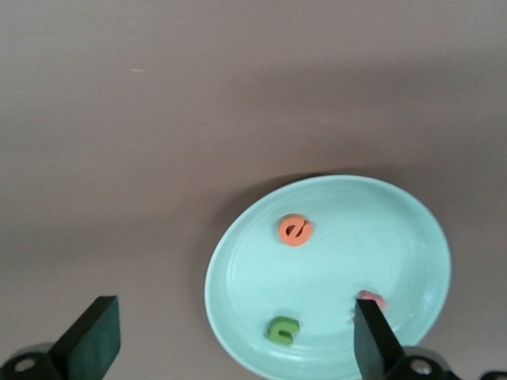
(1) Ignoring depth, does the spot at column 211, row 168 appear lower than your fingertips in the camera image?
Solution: No.
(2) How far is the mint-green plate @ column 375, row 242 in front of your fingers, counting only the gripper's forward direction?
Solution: 167 millimetres from the fingertips.
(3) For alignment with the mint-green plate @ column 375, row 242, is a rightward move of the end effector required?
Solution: yes
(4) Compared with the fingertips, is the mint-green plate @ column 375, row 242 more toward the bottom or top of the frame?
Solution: The mint-green plate @ column 375, row 242 is nearer the top of the frame than the fingertips.
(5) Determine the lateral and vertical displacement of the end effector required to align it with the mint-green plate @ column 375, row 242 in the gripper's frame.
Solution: It's 103 millimetres to the right and 27 millimetres down in the gripper's frame.
